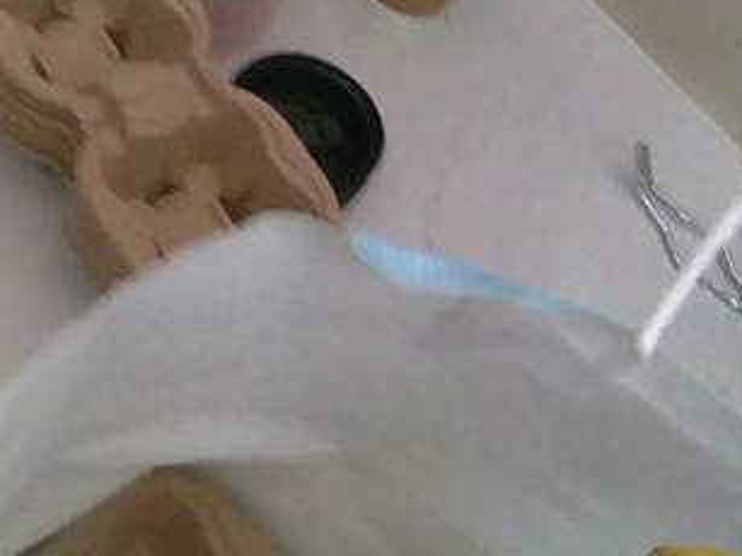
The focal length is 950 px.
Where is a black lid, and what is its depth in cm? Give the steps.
Pixel: (329, 112)
Opposite edges: (273, 57), (373, 168)
Apparent span = sqrt((373 - 273)^2 + (168 - 57)^2) = 149 px
True span ≈ 8.2 cm
Distance = focal length * true span / apparent span = 950 * 8.2 / 149 = 52.3 cm
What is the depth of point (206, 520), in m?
0.381
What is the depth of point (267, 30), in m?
0.581
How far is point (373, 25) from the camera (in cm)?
61.7
